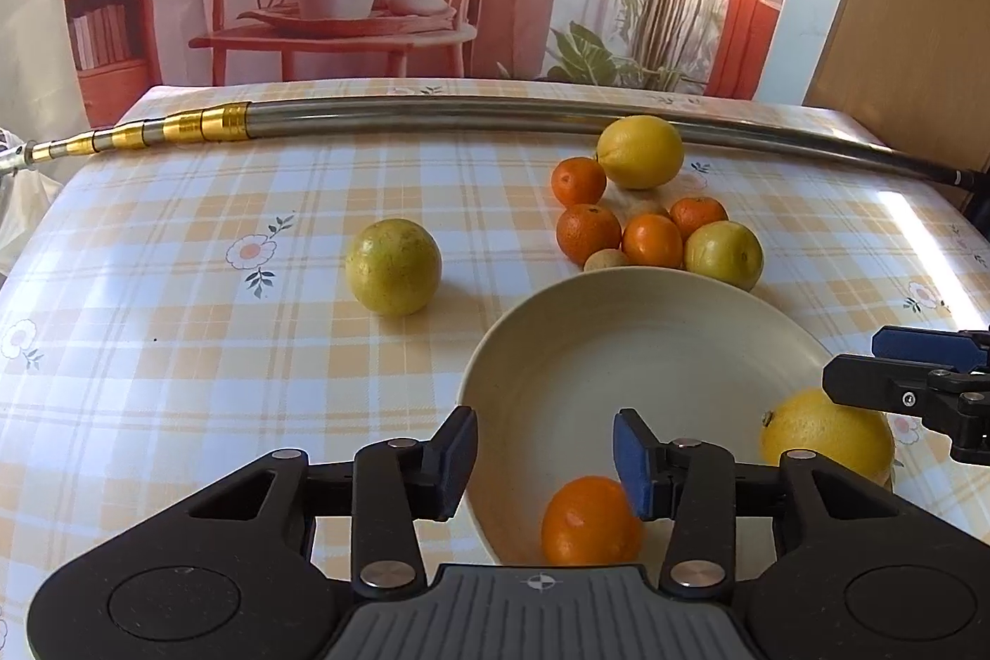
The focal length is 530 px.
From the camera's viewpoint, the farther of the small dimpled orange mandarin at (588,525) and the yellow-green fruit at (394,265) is the yellow-green fruit.
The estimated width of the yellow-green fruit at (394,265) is 2 inches.
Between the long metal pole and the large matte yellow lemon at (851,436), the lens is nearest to the large matte yellow lemon.
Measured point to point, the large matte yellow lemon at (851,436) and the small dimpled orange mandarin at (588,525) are 4 inches apart.
